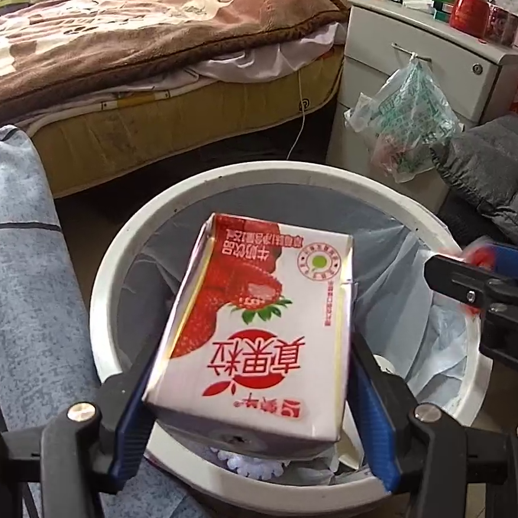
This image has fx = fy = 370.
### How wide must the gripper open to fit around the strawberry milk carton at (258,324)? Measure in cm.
About 5.0 cm

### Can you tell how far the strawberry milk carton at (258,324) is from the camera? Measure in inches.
About 3.9 in

